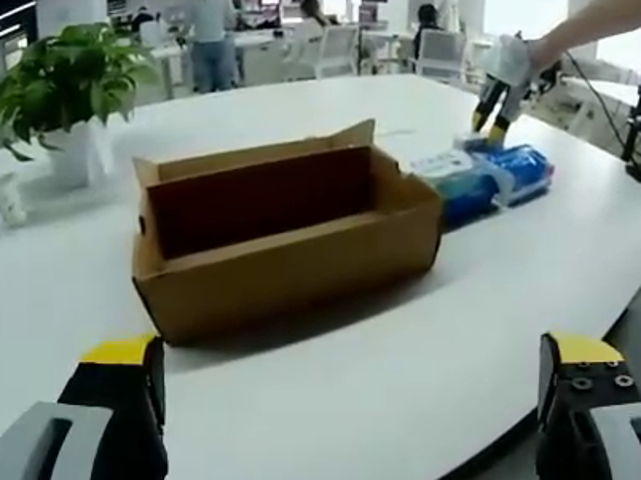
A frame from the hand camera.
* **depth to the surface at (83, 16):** 331 cm
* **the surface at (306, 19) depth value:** 262 cm
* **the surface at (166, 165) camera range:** 48 cm
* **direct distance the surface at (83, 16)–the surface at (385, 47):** 466 cm
